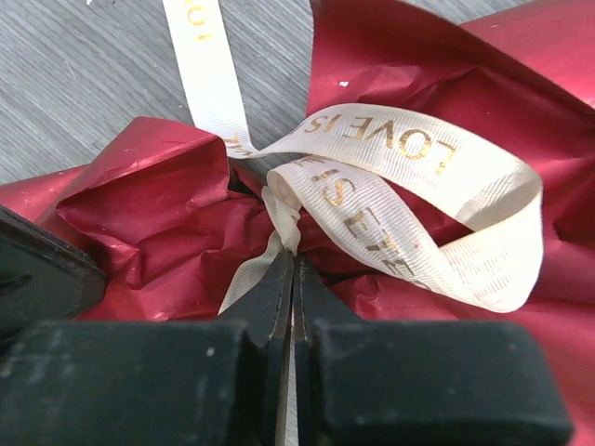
<question>What distance separates point (539, 298) from the camera?</question>
<answer>131 mm</answer>
<question>point (187, 67) vs point (520, 205), which is further away</question>
<answer>point (187, 67)</answer>
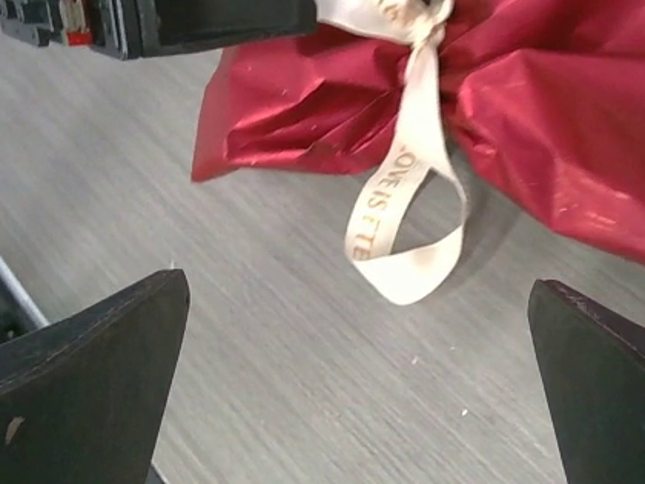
<question>What distance separates point (443, 157) from the camera?</question>
<answer>245 mm</answer>
<question>point (192, 280) vs point (400, 480), which is further away</question>
<answer>point (192, 280)</answer>
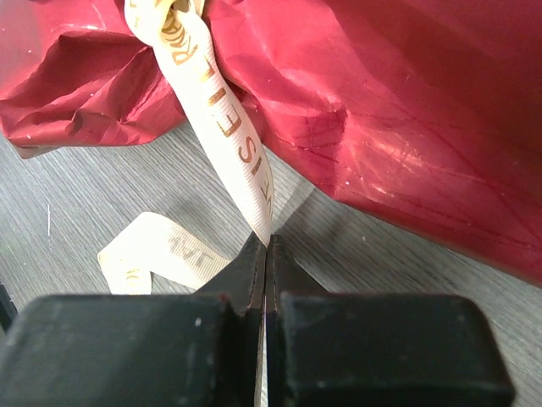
<question>What distance separates point (497, 326) from the camera?</question>
<answer>111 mm</answer>
<question>point (302, 194) vs point (196, 28), which is further away</question>
<answer>point (302, 194)</answer>
